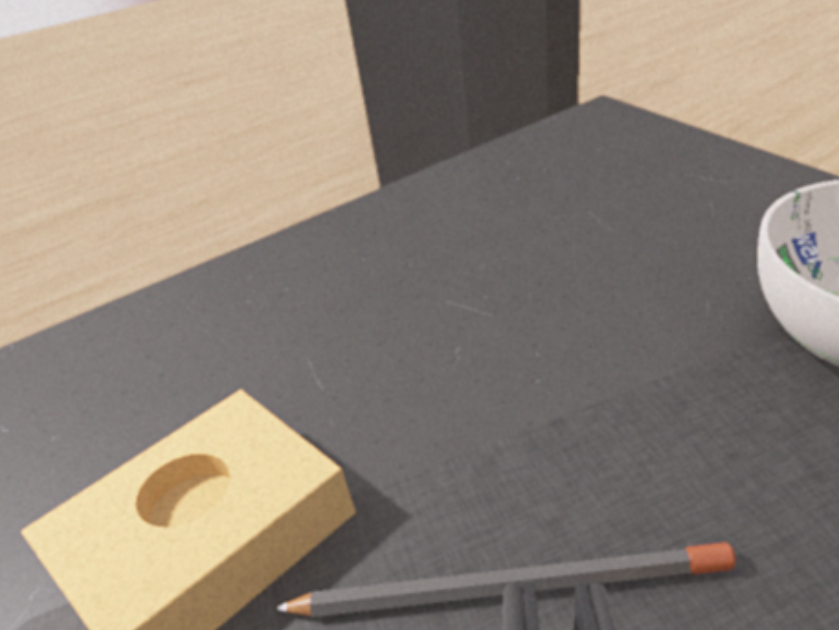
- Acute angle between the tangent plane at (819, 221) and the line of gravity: 16 deg
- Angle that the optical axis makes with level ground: 37 deg
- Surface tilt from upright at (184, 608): 0 deg
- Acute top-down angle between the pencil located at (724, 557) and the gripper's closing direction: 6 deg
